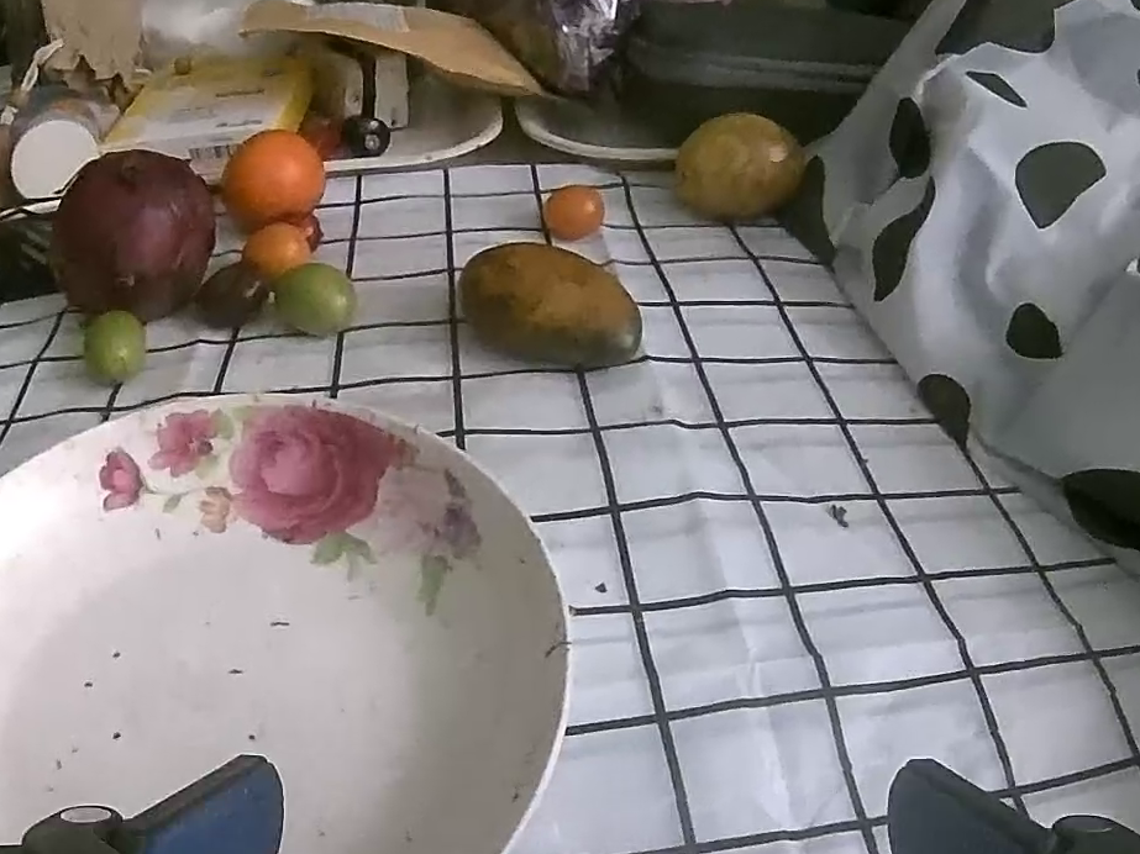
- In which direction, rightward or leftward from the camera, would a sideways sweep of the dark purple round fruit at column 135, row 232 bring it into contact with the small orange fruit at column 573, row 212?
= rightward
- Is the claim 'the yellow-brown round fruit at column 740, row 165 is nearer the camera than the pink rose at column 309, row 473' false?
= yes
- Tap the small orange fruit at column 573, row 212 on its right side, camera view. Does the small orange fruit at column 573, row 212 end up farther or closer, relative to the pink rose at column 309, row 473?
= closer
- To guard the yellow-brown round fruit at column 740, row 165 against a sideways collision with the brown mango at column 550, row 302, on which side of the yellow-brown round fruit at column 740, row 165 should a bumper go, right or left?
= left
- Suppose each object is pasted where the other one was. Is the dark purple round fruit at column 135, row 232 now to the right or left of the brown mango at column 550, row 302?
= right
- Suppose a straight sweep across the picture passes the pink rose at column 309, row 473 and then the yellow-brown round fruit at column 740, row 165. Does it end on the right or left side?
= right
